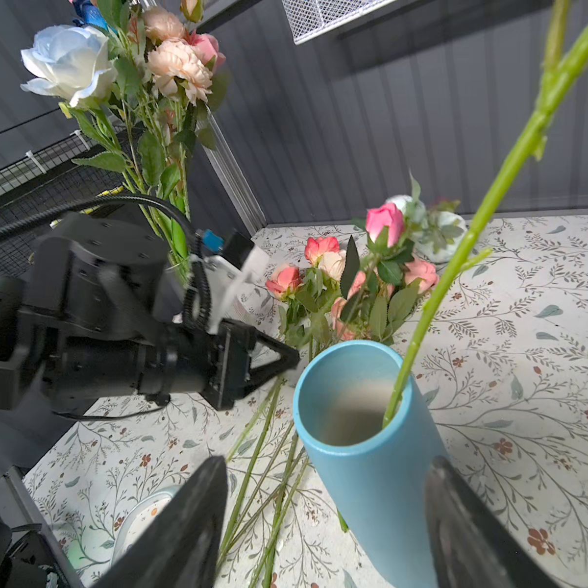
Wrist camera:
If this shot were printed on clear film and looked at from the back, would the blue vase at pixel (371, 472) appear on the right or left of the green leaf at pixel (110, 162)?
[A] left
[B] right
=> A
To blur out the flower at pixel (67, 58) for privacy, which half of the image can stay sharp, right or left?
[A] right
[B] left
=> A
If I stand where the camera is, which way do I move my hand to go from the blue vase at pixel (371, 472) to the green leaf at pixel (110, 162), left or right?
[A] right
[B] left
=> B
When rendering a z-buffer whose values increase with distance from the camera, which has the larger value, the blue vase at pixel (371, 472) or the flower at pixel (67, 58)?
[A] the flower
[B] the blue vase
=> A
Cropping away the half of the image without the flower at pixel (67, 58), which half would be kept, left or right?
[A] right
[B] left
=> B
